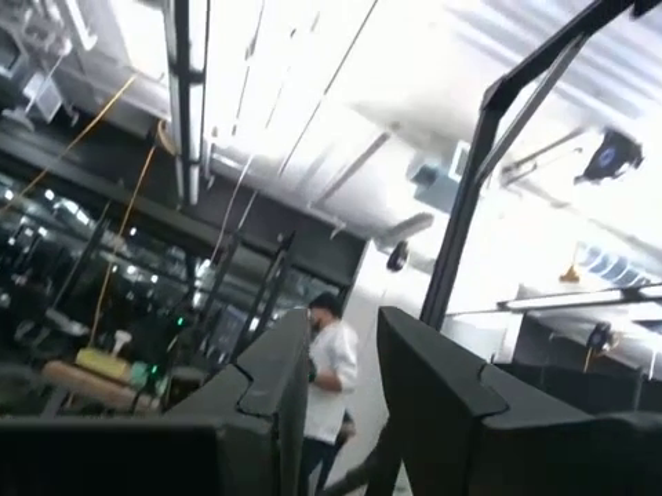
the ceiling seen at <413, 104> vs point <58, 310>, which is further away
point <58, 310>
point <316, 276> vs point <231, 149>, which is further away
point <316, 276>
point <123, 141> vs point <642, 142>, which is further away
point <123, 141>
